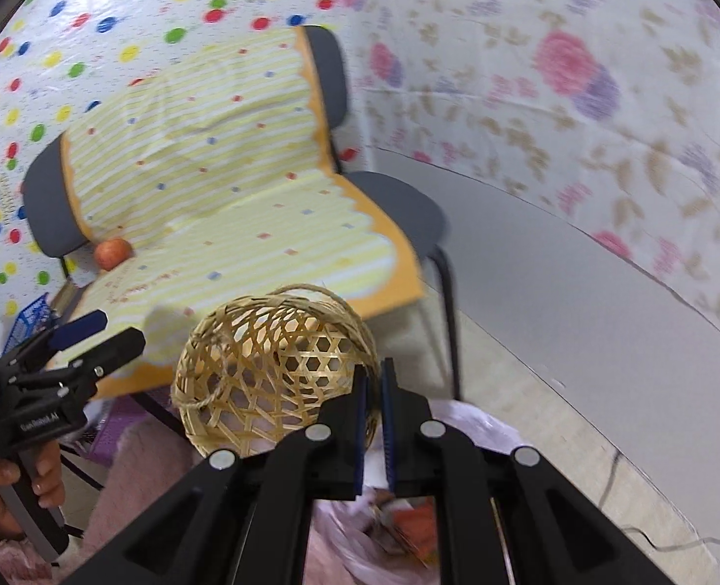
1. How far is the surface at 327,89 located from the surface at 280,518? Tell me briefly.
My estimate is 0.636m.
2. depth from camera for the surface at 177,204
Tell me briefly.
The camera is 0.522m from the surface at 177,204.
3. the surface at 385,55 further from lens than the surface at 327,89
Yes.
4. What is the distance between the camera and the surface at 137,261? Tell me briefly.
0.438m, roughly.
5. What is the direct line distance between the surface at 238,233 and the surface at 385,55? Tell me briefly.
Close to 0.590m.
